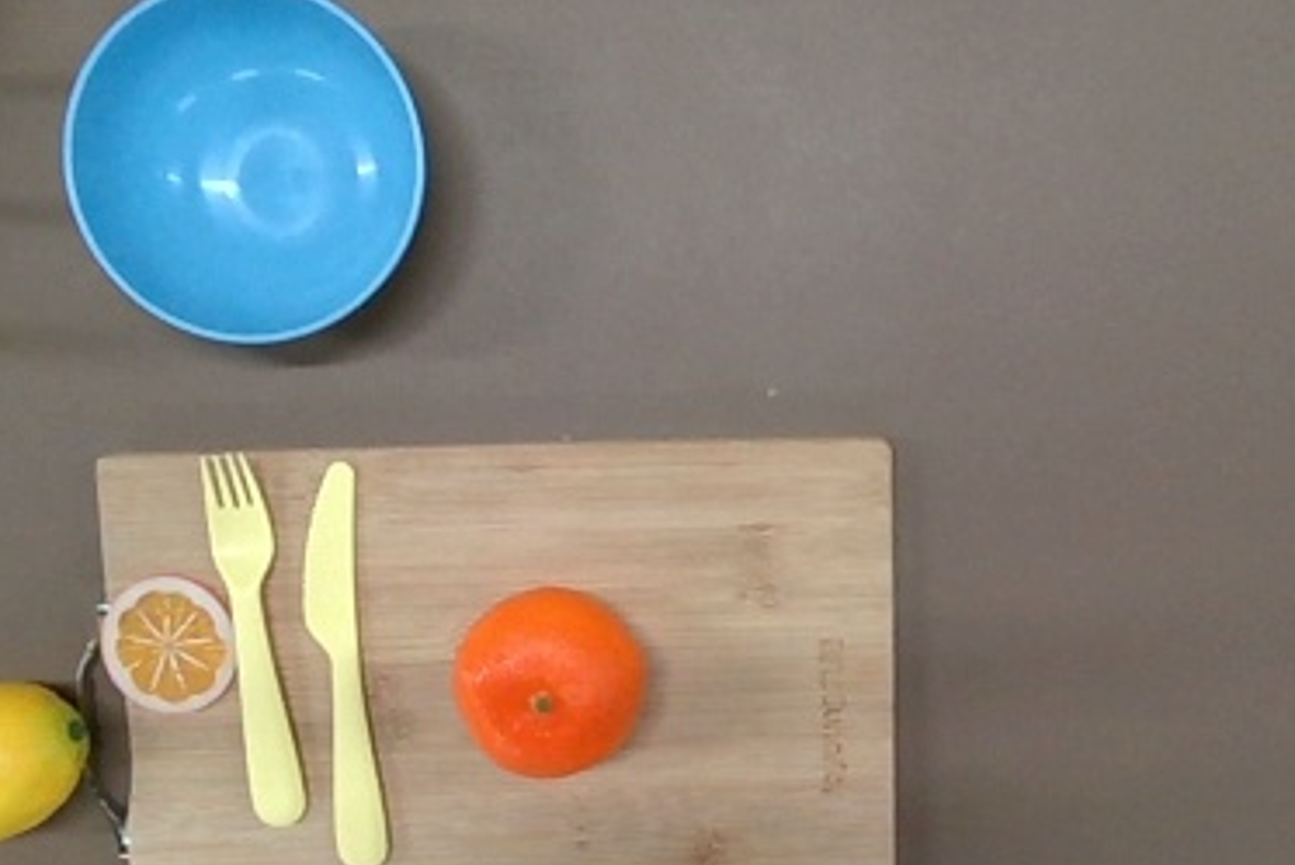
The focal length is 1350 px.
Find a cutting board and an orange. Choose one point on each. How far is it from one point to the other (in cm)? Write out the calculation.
Cutting board: pixel (720, 859), depth ≈ 57.9 cm
Orange: pixel (550, 672), depth ≈ 51.5 cm
Difference across the image ≈ 10.8 cm
Depth difference = 57.9 - 51.5 = 6.4 cm
Distance = √(difference across the image² + depth difference²) = √(10.8² + 6.4²) = 12.6 cm
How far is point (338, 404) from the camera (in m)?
0.565
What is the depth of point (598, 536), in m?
0.563
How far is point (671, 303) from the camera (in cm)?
56.3
